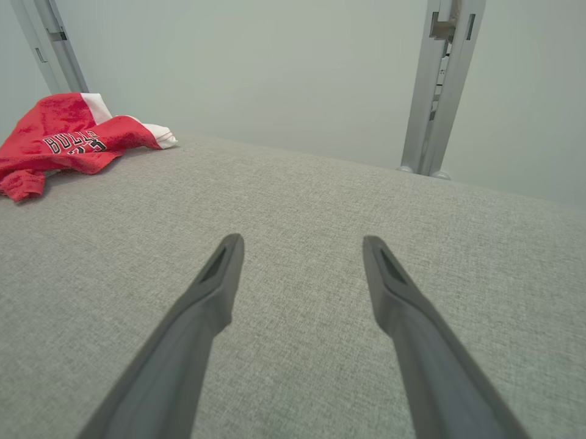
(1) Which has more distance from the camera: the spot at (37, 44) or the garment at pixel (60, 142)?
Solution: spot at (37, 44)
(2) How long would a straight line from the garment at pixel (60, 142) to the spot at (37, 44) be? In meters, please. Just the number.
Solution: 0.698
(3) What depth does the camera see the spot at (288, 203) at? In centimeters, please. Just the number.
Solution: 26.5
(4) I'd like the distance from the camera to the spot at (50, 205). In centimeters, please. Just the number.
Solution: 28.7
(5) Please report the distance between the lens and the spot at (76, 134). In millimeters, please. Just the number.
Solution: 354
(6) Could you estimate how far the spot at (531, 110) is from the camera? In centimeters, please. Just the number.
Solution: 46.5
